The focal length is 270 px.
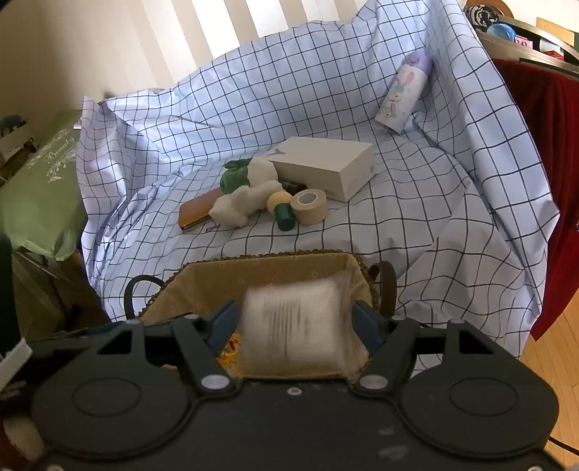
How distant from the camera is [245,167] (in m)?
0.386

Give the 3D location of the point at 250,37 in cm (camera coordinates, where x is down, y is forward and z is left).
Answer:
(-49.2, 52.2, 11.3)

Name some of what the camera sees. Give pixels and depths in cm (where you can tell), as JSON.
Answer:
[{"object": "basket", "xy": [271, 265], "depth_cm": 32.5}, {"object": "red cloth", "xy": [543, 145]}, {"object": "white packet", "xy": [293, 326]}]

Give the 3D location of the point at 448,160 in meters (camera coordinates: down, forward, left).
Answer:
(-0.117, 0.348, -0.226)

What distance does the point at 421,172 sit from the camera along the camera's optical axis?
0.370 m

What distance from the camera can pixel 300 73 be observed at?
0.526 metres

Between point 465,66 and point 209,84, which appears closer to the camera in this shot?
point 465,66

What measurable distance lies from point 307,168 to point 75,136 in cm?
60.3

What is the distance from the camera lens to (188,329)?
0.082 m

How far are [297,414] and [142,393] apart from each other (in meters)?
0.035

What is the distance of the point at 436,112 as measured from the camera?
1.388 ft

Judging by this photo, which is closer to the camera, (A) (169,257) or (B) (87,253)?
(A) (169,257)

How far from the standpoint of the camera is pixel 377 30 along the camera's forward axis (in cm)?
42.5

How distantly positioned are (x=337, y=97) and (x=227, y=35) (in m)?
0.325

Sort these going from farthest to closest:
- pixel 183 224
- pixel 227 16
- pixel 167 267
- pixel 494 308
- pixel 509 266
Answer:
pixel 227 16, pixel 183 224, pixel 167 267, pixel 494 308, pixel 509 266

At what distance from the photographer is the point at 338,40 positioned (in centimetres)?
46.4

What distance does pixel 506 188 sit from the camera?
25.0cm

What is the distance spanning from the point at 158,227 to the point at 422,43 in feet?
2.252
